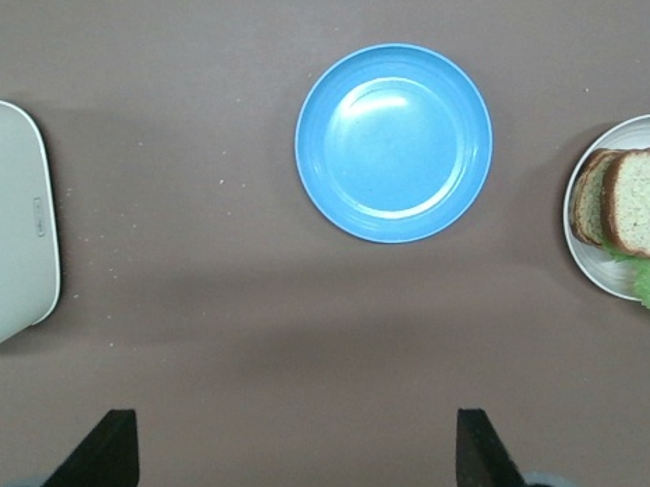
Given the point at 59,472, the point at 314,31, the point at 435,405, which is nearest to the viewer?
the point at 59,472

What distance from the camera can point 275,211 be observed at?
0.568 m

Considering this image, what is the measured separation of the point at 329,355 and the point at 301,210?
0.532ft

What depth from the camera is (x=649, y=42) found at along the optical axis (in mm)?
546

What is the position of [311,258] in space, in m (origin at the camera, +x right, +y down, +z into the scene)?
(-0.014, 0.016, 0.578)

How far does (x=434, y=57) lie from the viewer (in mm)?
521

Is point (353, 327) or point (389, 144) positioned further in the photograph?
point (353, 327)

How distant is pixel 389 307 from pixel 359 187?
0.135m

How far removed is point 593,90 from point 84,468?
23.09 inches

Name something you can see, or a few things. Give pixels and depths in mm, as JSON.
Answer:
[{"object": "plate", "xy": [601, 270], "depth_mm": 578}]

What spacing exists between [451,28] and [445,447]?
0.457 meters

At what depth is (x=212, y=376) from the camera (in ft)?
1.963

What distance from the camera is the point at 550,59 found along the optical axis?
0.546m

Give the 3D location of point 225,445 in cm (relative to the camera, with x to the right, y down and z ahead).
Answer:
(-11.1, 22.4, 61.4)

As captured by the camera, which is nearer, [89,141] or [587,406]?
[89,141]

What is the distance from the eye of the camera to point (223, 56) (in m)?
0.538

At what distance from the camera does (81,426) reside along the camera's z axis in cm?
60.6

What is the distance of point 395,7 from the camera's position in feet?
1.748
